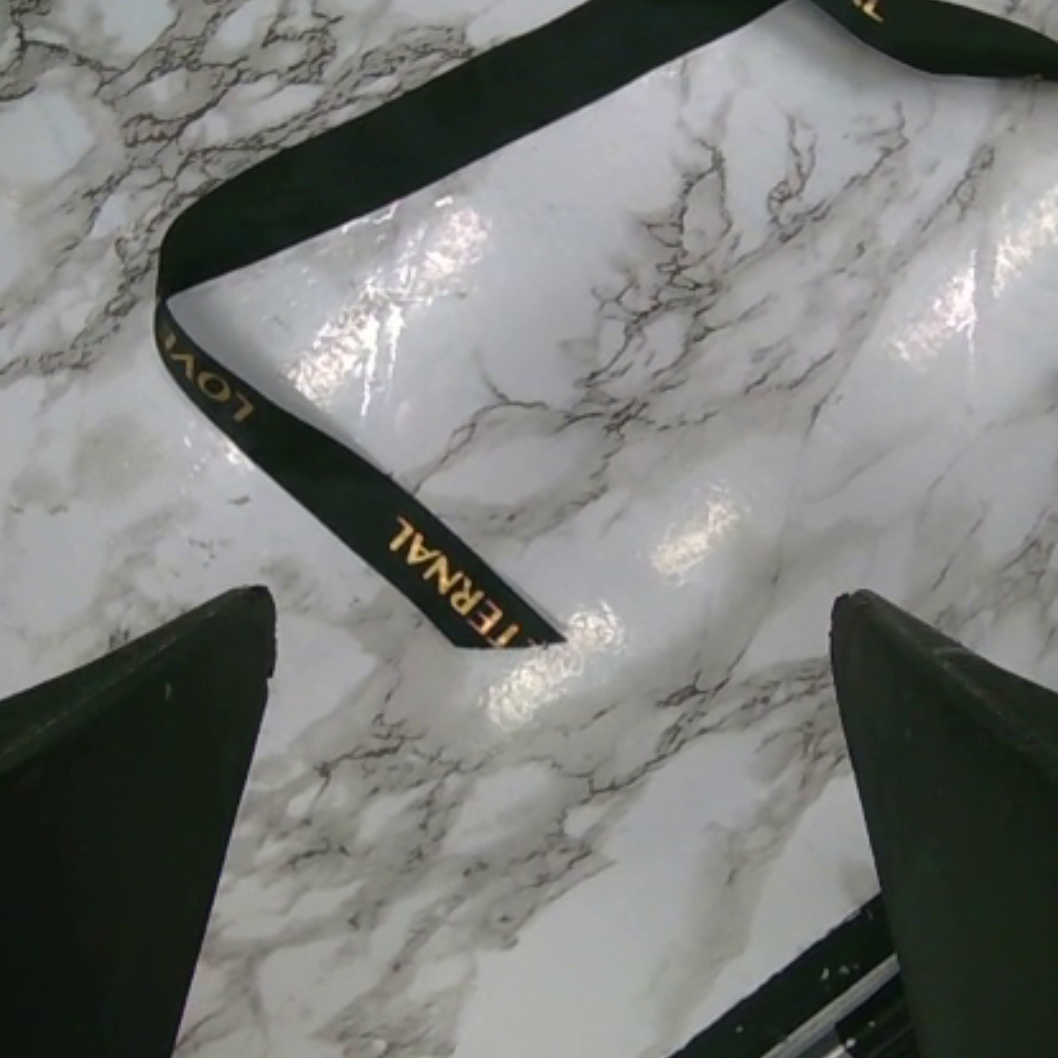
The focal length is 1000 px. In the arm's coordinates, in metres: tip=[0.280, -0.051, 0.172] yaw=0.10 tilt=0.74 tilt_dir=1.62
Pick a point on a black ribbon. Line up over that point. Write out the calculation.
Black ribbon: at (513, 90)
Spot straight below the gripper: (545, 477)
Offset right in the image ~ -0.008 m
Offset up in the image ~ 0.111 m
Image right, in the arm's axes = (cos(yaw), sin(yaw)) = (cos(0.10), sin(0.10)) = (0.995, 0.100)
Image up, in the arm's axes = (-sin(yaw), cos(yaw)) = (-0.100, 0.995)
Move = offset right * image right + offset up * image up = -0.008 * (0.995, 0.100) + 0.111 * (-0.100, 0.995) = (-0.019, 0.110) m
Target = tip + move = (0.280, -0.051) + (-0.019, 0.110) = (0.261, 0.059) m
Length of the move = sqrt((-0.019)**2 + 0.110**2) = 0.112 m
Lined up to begin with (within 0.02 m)? 0.112 >= 0.02, so no
